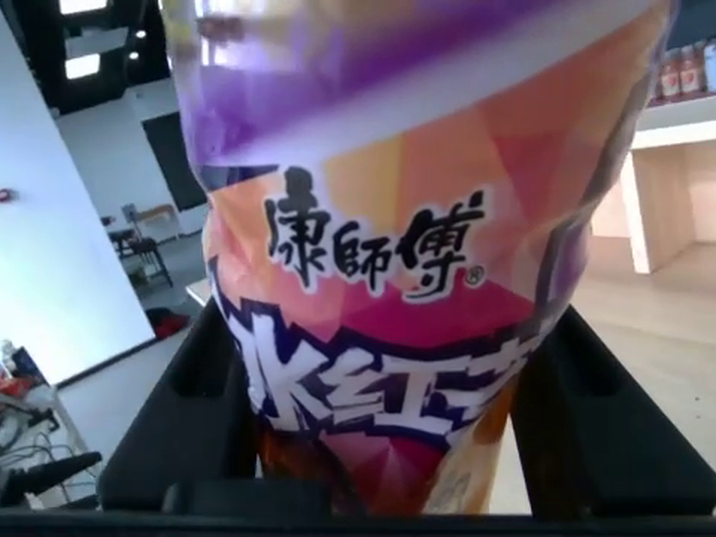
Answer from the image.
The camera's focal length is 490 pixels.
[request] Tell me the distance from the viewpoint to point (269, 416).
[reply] About 8.1 centimetres
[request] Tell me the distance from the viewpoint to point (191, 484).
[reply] About 6.3 centimetres
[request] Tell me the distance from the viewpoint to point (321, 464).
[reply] About 8.3 centimetres
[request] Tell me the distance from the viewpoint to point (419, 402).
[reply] About 7.5 centimetres
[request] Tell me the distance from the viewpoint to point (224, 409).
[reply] About 7.8 centimetres
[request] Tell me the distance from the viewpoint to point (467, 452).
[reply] About 8.7 centimetres
